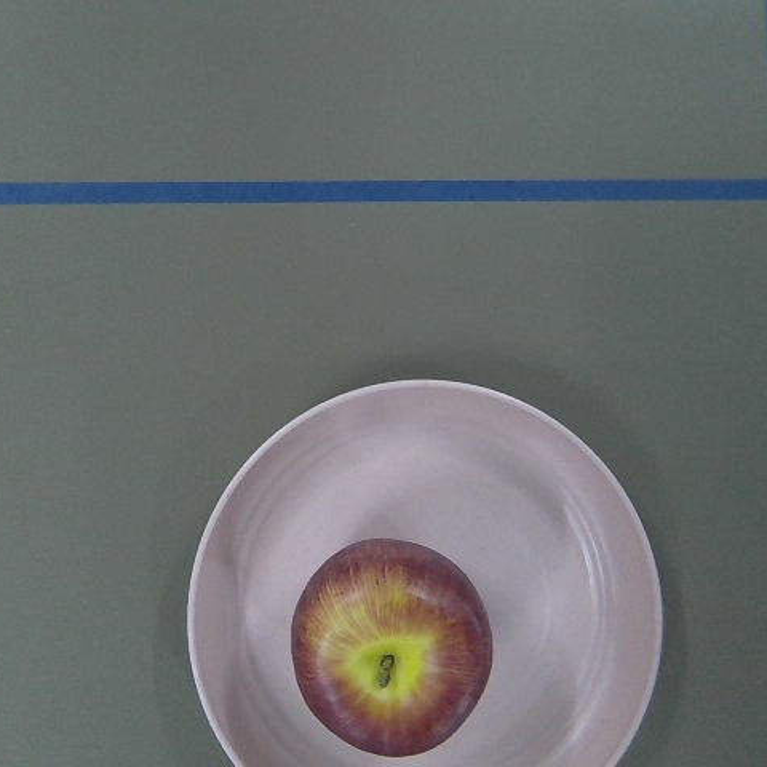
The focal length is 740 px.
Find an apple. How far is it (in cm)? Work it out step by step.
Location: (390, 619)
Edge pixels: (291, 647), (491, 647)
Size in the image = 491 - 291 = 200 px
Real size: about 7.4 cm
Depth = focal length * real size / size in the image = 740 * 7.4 / 200 = 27.4 cm
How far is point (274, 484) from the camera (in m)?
0.329
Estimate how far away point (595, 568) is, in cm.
33.5
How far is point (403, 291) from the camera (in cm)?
35.0
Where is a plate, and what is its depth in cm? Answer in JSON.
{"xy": [451, 467], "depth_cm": 34.0}
